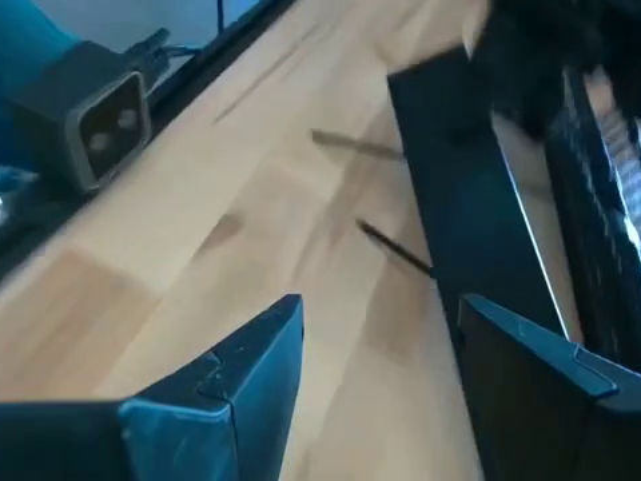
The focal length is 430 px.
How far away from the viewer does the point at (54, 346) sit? Around 0.172 m
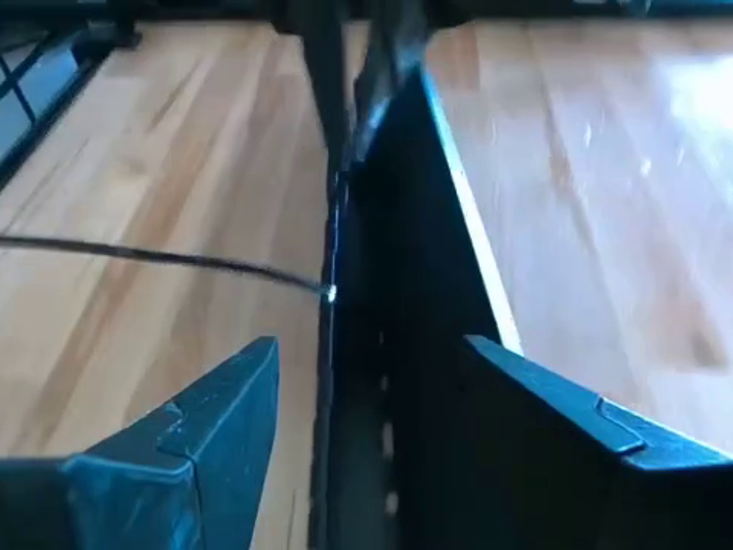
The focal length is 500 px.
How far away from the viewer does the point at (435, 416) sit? Around 0.165 m
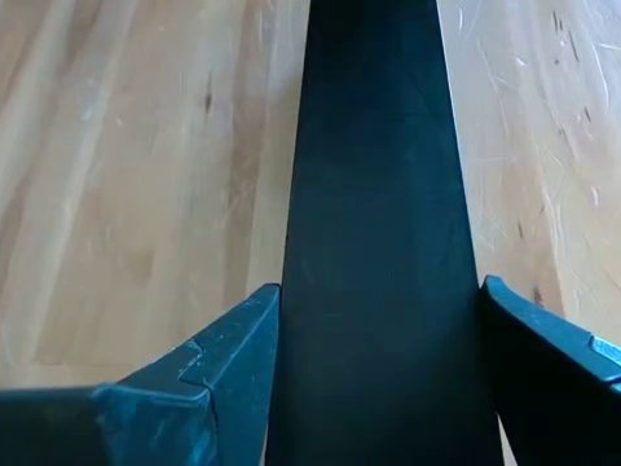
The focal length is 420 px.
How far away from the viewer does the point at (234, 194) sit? Around 0.200 m
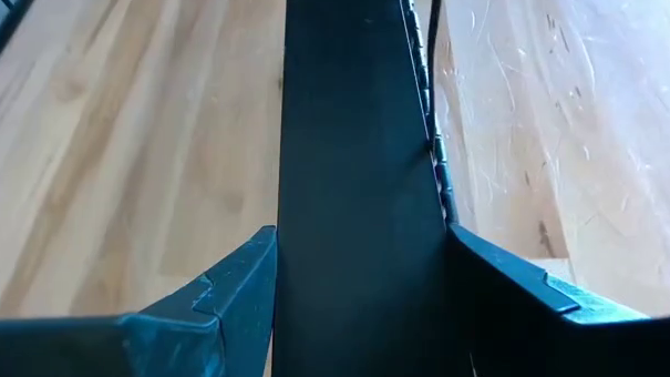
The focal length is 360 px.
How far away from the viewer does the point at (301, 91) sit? Around 0.120 m
